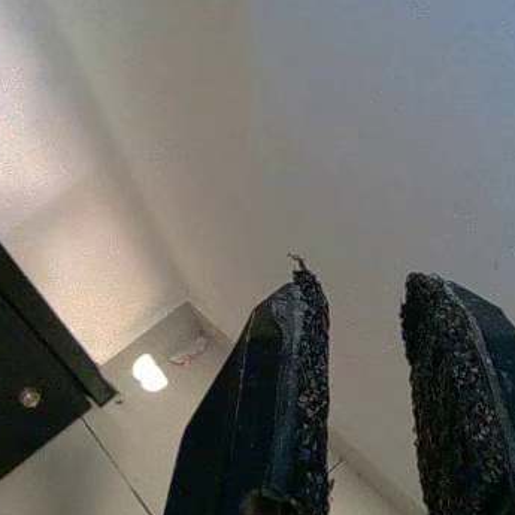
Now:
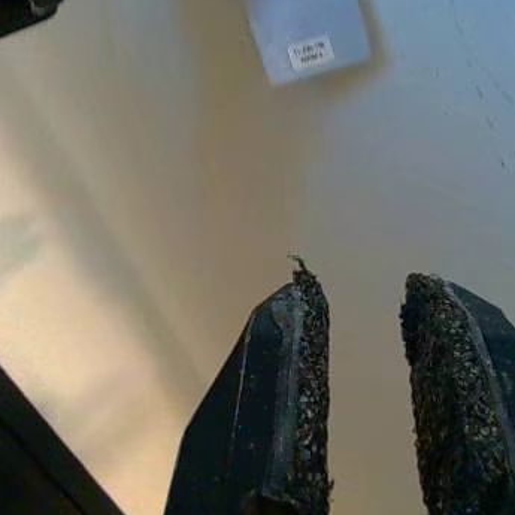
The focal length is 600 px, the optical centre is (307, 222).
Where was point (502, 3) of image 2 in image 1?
out of view
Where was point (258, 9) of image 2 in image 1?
out of view
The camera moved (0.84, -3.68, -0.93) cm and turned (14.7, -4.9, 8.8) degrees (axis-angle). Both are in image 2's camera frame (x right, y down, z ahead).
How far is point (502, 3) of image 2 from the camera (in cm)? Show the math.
In image 1: out of view, so can't triangulate
Depth by eye: about 19.4 cm
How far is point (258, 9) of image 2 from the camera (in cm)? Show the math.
In image 1: out of view, so can't triangulate
Depth by eye: about 27.2 cm
